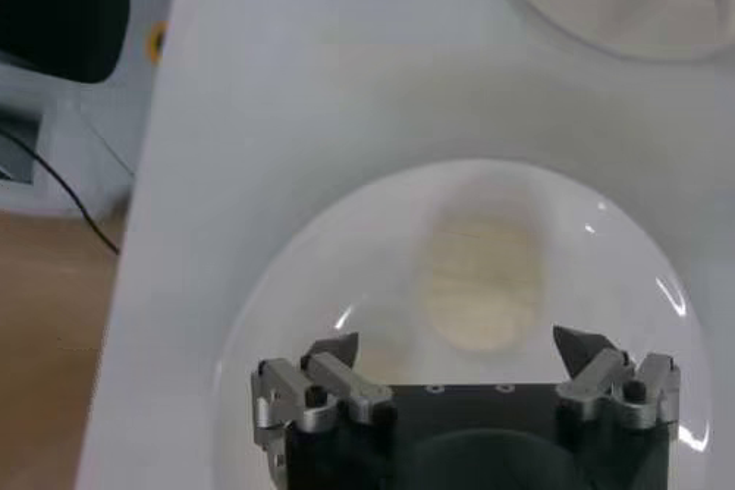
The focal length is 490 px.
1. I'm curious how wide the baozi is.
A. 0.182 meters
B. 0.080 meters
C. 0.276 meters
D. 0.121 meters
B
